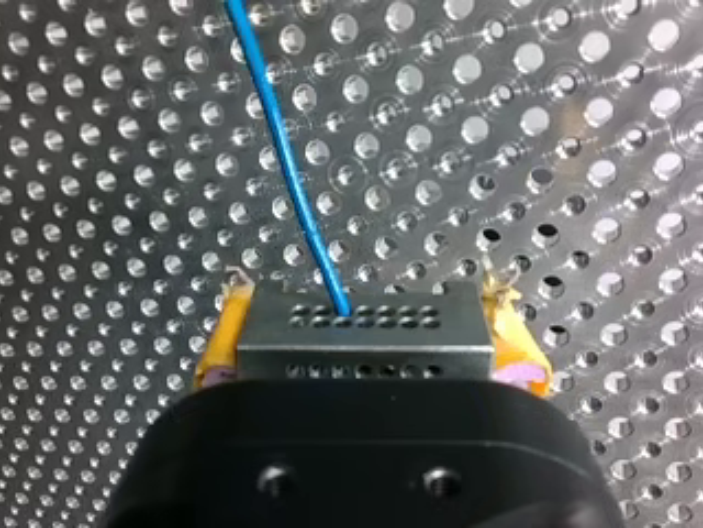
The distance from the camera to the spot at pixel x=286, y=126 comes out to 251 millimetres.
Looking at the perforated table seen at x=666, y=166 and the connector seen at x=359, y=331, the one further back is the perforated table.
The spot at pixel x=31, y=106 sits 286 millimetres from the camera.
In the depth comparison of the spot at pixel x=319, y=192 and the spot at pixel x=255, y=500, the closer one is the spot at pixel x=255, y=500.
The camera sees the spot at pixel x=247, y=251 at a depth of 280 millimetres.
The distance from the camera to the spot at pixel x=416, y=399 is 86 millimetres.
